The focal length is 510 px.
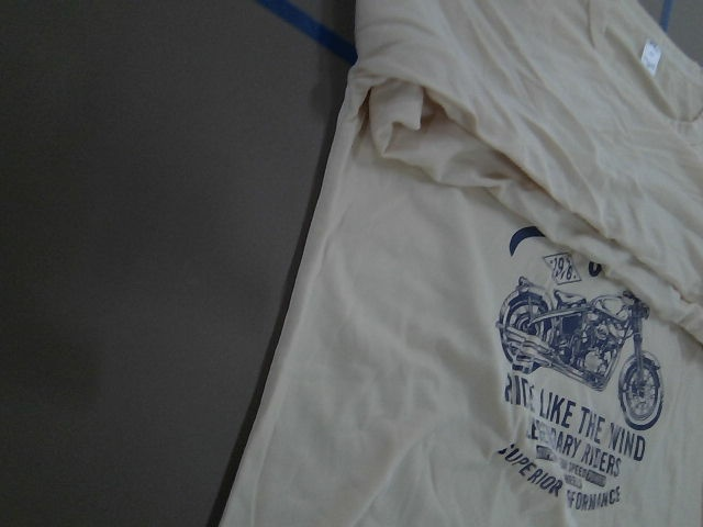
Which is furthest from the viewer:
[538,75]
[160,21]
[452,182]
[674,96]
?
[674,96]

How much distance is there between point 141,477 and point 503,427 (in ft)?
0.63

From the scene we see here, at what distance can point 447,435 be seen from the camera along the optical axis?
269mm

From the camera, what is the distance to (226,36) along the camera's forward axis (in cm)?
22.3

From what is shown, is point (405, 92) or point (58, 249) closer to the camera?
point (58, 249)

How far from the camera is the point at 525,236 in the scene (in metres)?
0.31

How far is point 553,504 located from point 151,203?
0.28 meters

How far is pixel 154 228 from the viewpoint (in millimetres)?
204

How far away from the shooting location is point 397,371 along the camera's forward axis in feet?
0.84

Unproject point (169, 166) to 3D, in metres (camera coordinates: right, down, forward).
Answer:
(-0.074, -0.041, 0.209)

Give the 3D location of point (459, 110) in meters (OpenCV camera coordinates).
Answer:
(0.054, -0.078, 0.255)

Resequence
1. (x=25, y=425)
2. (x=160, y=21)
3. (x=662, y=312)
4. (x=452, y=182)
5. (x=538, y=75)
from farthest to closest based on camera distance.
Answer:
(x=662, y=312) → (x=538, y=75) → (x=452, y=182) → (x=160, y=21) → (x=25, y=425)

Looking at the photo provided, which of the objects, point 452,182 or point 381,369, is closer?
point 381,369

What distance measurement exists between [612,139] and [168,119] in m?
0.28

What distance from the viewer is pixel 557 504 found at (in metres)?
0.31

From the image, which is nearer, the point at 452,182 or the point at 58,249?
the point at 58,249

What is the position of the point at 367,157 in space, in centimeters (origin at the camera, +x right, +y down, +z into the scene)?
(0.8, -5.4, 25.5)

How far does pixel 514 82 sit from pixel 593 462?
0.800 ft

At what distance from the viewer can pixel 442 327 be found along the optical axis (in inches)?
10.74

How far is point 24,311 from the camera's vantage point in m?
0.18

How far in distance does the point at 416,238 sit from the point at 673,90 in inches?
11.08

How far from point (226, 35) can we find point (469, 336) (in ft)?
0.63

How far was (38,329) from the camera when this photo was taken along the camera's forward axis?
0.602ft
